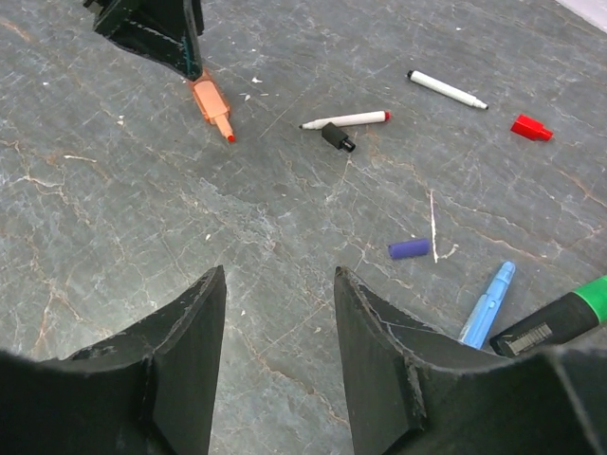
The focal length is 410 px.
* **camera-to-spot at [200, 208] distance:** 13.9 in
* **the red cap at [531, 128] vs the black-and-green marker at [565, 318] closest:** the black-and-green marker
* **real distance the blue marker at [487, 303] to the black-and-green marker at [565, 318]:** 2.2 in
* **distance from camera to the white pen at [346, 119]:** 15.3 in
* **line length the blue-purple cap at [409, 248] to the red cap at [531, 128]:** 6.8 in
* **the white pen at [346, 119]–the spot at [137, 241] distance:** 8.6 in
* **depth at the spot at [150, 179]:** 14.5 in
